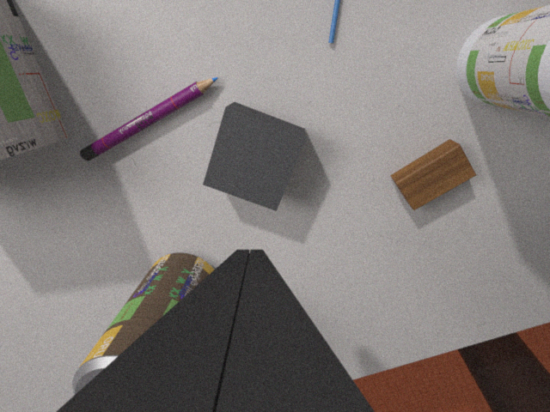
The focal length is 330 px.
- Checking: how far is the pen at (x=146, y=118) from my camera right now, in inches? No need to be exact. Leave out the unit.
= 10
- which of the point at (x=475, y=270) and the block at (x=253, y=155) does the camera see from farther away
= point at (x=475, y=270)
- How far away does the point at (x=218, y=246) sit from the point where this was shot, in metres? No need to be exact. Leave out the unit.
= 0.29
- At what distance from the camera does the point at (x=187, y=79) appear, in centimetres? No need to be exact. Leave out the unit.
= 24
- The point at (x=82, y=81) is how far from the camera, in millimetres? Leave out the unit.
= 246
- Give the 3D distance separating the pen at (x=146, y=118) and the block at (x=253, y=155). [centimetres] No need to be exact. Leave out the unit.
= 9
